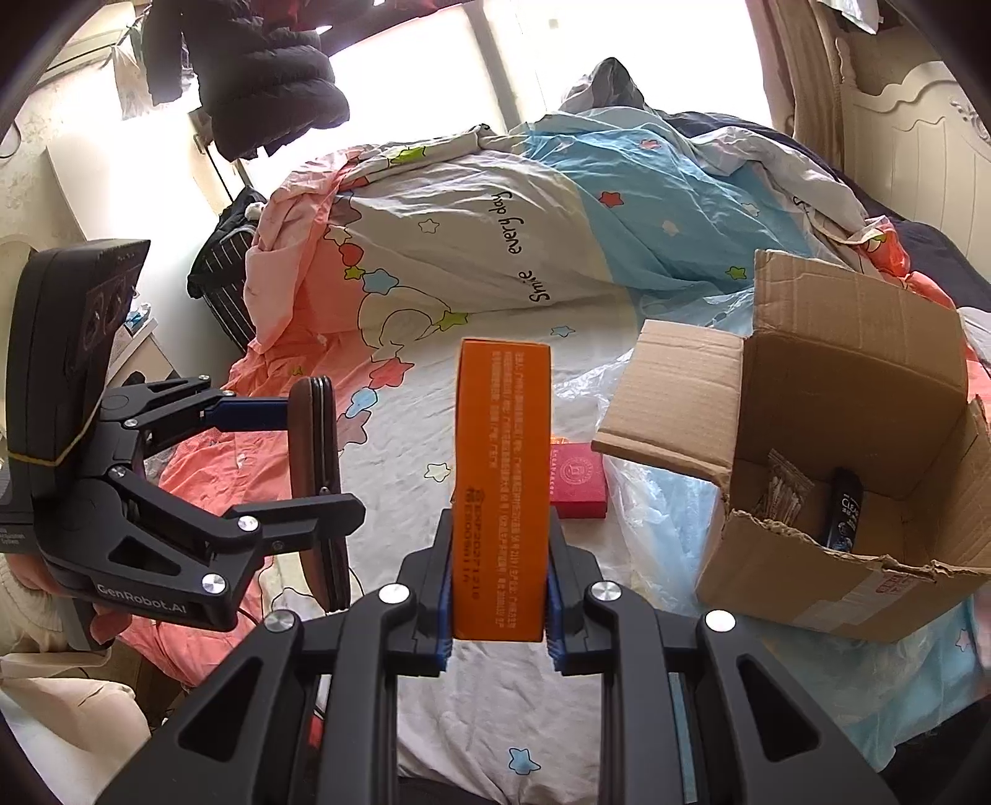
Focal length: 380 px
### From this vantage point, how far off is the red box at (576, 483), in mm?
339 millimetres

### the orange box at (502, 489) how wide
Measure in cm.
2.2 centimetres

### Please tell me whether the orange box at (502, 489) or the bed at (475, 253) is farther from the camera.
the bed

